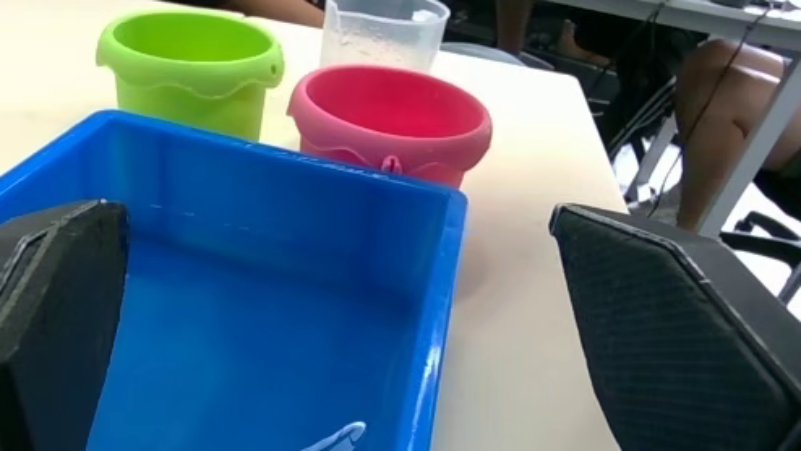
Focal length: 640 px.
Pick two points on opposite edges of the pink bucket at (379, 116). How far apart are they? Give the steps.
Physical size ≈ 10.6 cm
Edge pixels: (292, 97), (490, 142)
Size in the image = √((490 - 292)² + (142 - 97)²) = 203 px
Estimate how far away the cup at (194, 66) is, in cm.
37.0
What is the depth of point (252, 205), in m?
0.321
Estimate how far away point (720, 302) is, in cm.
6.5
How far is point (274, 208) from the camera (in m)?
0.318
